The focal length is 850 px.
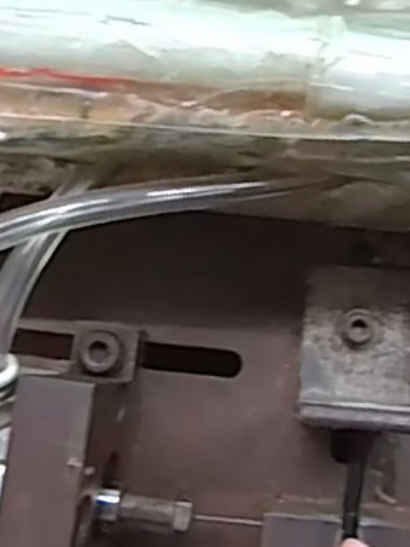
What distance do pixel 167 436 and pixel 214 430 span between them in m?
0.016

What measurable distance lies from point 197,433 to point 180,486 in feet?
0.058

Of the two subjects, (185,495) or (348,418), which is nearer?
(348,418)

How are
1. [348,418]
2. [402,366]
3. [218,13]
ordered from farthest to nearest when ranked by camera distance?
[402,366] → [348,418] → [218,13]

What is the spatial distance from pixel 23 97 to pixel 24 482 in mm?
95

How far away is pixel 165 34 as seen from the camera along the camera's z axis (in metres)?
0.202

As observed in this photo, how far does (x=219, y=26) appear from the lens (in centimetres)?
20.1

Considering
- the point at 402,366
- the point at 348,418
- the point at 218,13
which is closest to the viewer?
the point at 218,13

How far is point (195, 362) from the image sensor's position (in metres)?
0.283

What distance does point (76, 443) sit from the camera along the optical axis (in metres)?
0.213

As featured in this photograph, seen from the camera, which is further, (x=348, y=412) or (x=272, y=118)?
(x=348, y=412)

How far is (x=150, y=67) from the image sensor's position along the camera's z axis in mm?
204

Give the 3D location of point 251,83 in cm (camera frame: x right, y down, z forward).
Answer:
(1.1, -4.5, 20.2)

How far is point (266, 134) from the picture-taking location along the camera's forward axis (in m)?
0.208

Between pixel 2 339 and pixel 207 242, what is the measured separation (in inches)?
3.45

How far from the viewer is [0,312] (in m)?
0.221

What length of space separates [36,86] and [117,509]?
4.67 inches

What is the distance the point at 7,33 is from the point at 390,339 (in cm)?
14.8

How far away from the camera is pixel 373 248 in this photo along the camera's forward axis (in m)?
0.282

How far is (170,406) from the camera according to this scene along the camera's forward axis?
11.05 inches

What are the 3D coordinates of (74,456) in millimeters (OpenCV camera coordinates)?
(-32, 45, 213)

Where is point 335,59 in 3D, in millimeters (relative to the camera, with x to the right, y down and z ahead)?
(30, -50, 198)
